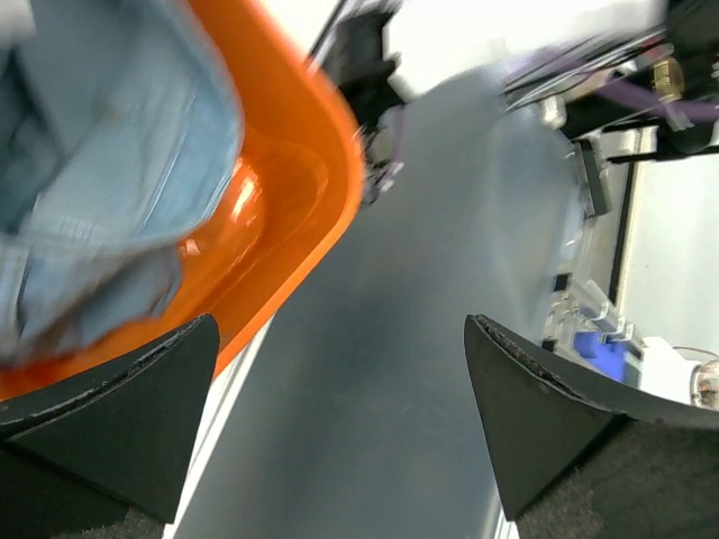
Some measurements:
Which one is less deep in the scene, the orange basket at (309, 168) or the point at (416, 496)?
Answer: orange basket at (309, 168)
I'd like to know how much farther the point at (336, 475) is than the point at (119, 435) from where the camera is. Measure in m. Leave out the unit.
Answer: 0.389
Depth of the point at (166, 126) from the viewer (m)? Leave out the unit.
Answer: 0.294
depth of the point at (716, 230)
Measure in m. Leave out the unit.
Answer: 2.164
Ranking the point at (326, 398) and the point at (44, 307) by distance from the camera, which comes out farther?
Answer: point at (326, 398)
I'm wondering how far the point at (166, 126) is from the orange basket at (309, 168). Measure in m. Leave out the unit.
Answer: 0.117
